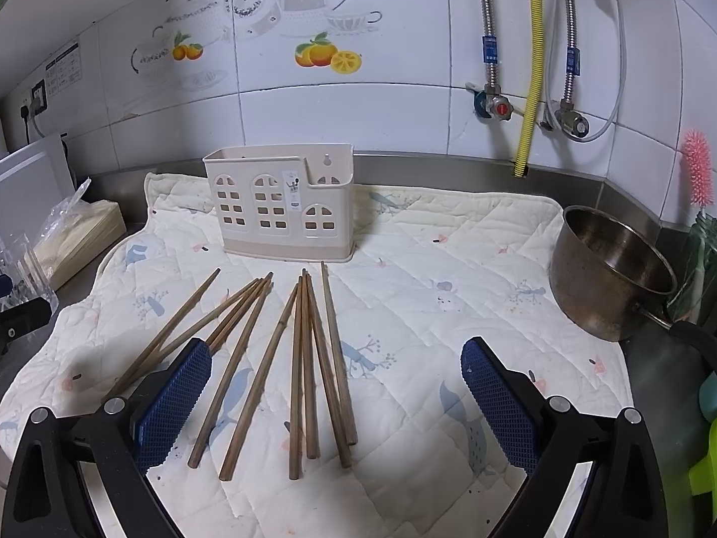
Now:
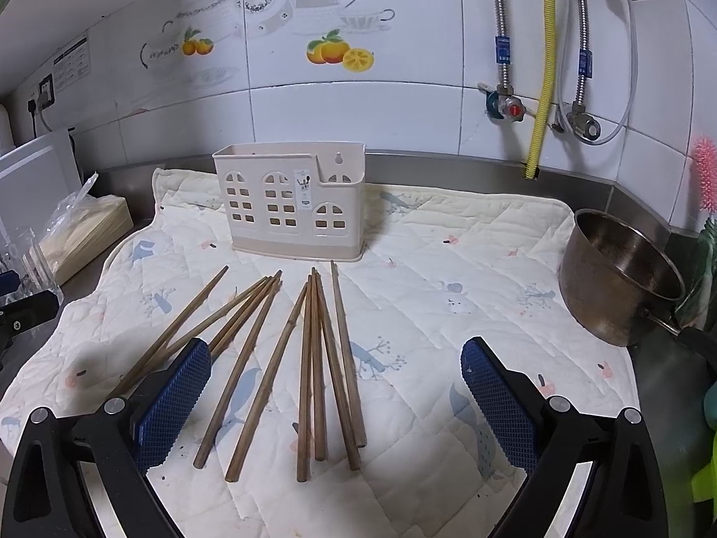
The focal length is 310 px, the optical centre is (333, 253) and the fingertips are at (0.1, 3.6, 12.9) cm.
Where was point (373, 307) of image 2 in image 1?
[363, 306]
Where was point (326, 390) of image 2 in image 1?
[317, 389]
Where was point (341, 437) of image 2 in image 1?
[333, 436]
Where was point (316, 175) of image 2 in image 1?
[305, 177]
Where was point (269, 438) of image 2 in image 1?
[261, 437]
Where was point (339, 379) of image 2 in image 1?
[329, 378]
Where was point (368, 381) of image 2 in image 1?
[358, 379]
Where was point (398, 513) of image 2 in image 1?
[390, 510]
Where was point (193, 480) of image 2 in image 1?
[187, 480]
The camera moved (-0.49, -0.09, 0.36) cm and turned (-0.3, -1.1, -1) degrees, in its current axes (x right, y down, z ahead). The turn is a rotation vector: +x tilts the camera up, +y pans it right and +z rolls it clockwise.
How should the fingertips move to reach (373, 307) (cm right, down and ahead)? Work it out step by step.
In image 1: (363, 306)
Lens distortion: small
With the camera's turn undone = (363, 306) rotated by (0.3, 1.1, 1) degrees = (368, 305)
Disparity in x = 368 - 373 = -5 px, too small to triangulate
Depth ≈ 33.1 cm
Right of the camera = (x - centre x) · depth / focal length = (373 - 333) · 33.1 / 310 = 4.3 cm
Down from the camera = (y - centre y) · depth / focal length = (307 - 253) · 33.1 / 310 = 5.8 cm
From the fingertips = (right, down, depth) - fingertips = (4.3, 5.8, 33.1) - (0.1, 3.6, 12.9) = (4.2, 2.2, 20.2) cm
Would closing now pinch that exact spot? no
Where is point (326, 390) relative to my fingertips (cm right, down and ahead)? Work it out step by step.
In image 1: (317, 389)
Lens distortion: small
With the camera's turn undone = (317, 389) rotated by (0.3, 1.1, 1) degrees = (321, 387)
Disparity in x = 321 - 326 = -5 px, too small to triangulate
Depth ≈ 24.6 cm
Right of the camera ≈ -0.6 cm
Down from the camera ≈ 11.7 cm
From the fingertips = (right, down, depth) - fingertips = (-0.6, 11.7, 24.6) - (0.1, 3.6, 12.9) = (-0.7, 8.1, 11.7) cm
Would closing now pinch that exact spot? no
